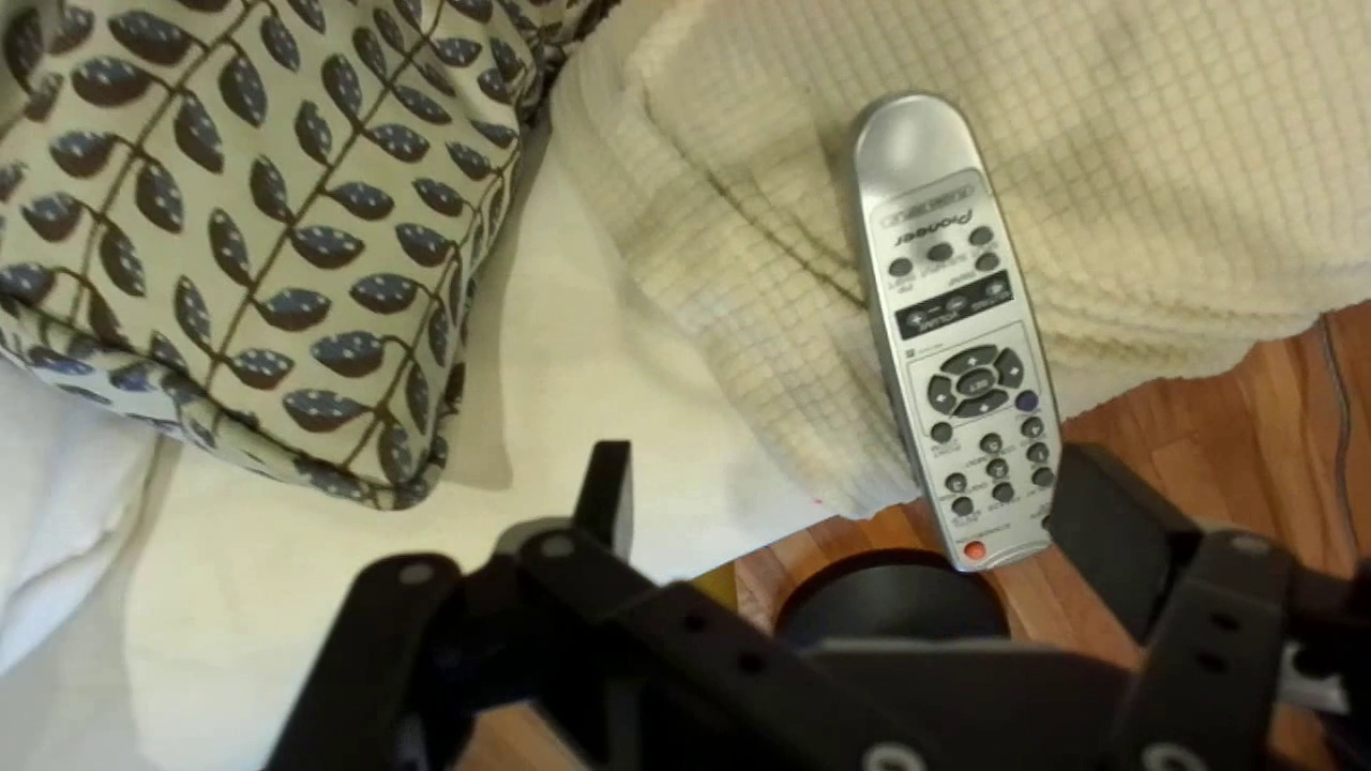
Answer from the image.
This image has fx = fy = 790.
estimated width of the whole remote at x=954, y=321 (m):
0.046
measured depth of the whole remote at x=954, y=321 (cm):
23.9
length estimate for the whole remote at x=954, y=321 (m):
0.159
